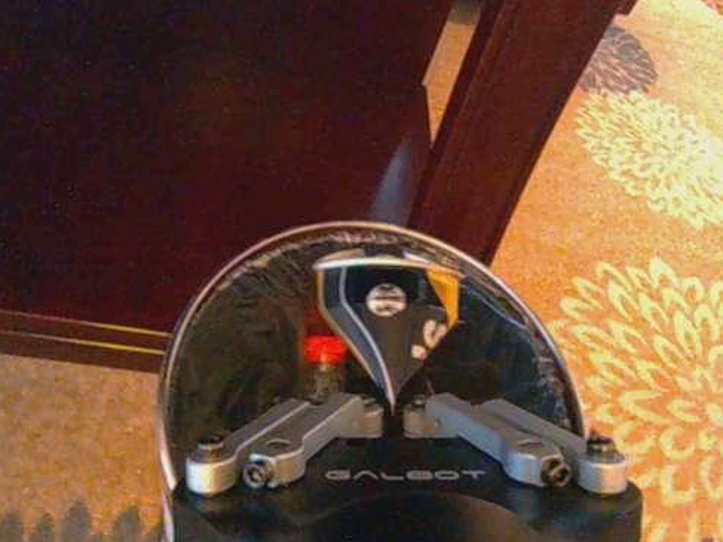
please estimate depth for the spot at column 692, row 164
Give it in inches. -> about 38.6 in
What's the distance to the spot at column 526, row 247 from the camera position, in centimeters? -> about 76.4 cm
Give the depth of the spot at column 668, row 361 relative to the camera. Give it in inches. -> about 27.2 in
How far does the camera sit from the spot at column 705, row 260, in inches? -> about 32.6 in
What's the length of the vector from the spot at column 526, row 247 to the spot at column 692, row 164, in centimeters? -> about 43.7 cm
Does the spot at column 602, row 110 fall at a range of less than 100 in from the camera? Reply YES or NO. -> YES
